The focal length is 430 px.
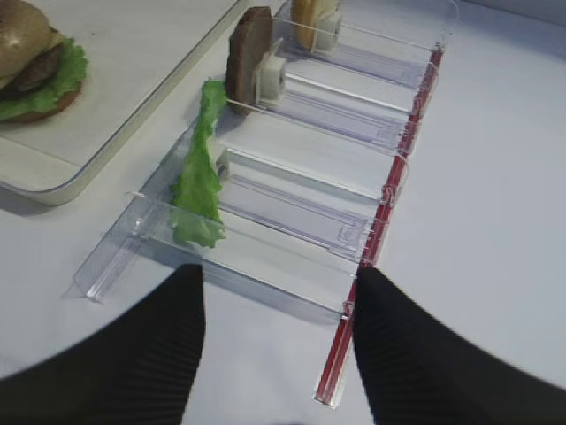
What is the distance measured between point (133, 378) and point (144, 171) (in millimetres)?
316

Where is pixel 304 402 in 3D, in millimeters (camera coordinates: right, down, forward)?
(12, 123, 264)

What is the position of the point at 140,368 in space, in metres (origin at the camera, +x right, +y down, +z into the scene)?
(-0.023, 0.027, 0.069)

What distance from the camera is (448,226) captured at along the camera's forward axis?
0.346 metres

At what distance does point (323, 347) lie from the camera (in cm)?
28.4

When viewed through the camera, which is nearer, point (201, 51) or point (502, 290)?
point (502, 290)

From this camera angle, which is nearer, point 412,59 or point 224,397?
point 224,397

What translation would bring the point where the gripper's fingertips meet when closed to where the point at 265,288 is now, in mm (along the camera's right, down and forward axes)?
(-14, 38, 184)

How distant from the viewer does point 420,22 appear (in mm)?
517

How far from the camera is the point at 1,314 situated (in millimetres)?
285

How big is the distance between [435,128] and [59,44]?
0.351 metres

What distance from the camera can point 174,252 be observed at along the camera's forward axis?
0.319 metres

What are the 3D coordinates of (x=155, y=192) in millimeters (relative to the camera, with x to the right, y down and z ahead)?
(-104, -5, 346)

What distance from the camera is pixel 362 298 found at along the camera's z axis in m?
0.112

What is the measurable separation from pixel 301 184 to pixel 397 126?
11.9cm

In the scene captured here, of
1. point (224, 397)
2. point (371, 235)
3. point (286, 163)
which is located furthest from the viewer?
point (286, 163)

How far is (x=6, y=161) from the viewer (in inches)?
14.03

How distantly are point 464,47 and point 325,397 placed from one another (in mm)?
411

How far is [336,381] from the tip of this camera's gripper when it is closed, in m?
0.176

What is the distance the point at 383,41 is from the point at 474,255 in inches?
10.83

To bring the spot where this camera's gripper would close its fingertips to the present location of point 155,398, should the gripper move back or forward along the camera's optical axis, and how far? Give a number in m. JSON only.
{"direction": "back", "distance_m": 0.045}

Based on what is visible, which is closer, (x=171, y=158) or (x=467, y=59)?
(x=171, y=158)

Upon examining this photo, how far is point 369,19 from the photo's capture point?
20.34 inches

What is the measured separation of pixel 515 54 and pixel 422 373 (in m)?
0.517

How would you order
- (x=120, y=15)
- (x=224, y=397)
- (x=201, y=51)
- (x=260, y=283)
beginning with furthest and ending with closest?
1. (x=120, y=15)
2. (x=201, y=51)
3. (x=260, y=283)
4. (x=224, y=397)

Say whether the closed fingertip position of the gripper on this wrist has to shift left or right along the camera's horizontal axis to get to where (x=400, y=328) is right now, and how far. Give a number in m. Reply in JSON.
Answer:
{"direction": "right", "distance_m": 0.023}

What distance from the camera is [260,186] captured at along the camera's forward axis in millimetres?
360
